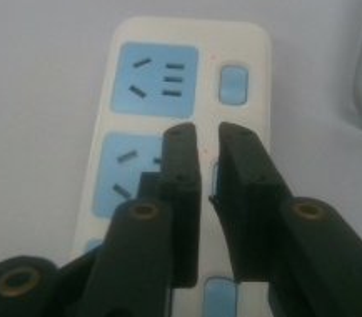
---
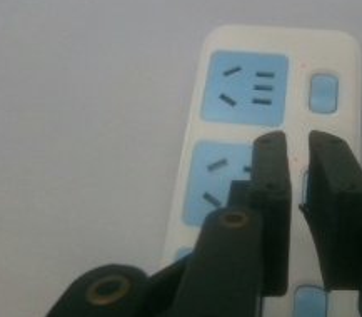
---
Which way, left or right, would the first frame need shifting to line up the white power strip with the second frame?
right
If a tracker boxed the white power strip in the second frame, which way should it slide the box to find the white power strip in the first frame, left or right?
left
